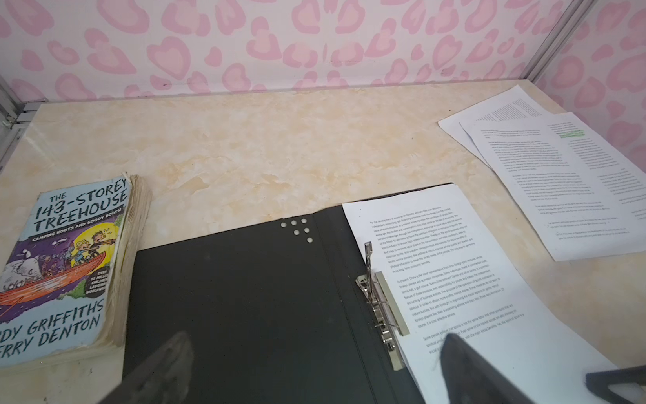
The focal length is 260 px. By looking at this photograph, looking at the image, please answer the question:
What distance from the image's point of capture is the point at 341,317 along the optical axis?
0.31 m

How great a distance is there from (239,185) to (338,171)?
0.526 ft

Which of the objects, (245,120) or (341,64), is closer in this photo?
(245,120)

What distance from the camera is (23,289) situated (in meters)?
0.26

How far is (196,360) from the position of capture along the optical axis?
0.27m

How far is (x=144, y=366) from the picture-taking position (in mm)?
75

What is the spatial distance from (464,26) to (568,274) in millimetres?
514

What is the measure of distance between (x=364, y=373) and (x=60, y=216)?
1.296 ft

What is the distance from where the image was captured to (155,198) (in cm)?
36.8

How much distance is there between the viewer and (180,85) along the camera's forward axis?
52.0 centimetres

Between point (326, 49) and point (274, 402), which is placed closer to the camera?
point (274, 402)

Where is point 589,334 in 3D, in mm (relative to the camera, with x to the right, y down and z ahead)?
(329, 152, 340)

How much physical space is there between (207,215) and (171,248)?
0.06 metres

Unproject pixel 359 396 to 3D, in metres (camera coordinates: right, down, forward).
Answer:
(0.036, 0.182, 0.269)

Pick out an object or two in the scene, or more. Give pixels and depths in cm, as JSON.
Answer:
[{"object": "colourful paperback book", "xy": [57, 273], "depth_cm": 27.1}, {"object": "files", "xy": [455, 273], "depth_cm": 36.1}, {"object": "black folder", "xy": [252, 309], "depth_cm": 30.1}]

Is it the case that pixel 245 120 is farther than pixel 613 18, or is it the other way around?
pixel 613 18

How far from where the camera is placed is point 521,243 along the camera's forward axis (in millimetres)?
406

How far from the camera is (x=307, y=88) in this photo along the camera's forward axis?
0.60 metres
